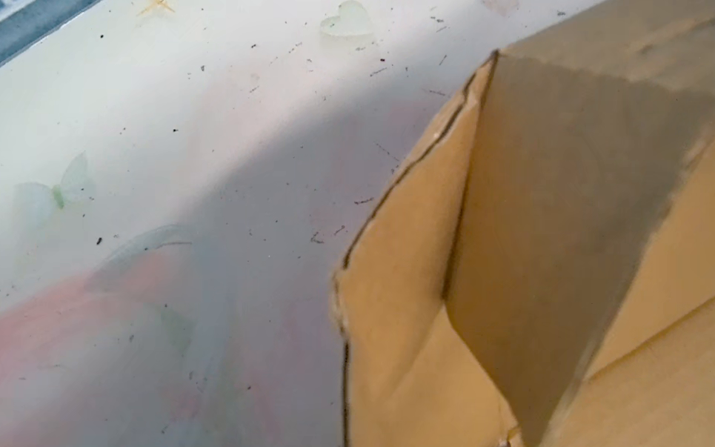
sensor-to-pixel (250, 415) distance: 9 inches.
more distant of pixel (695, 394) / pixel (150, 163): Pixel (150, 163).
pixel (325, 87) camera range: 12 inches.
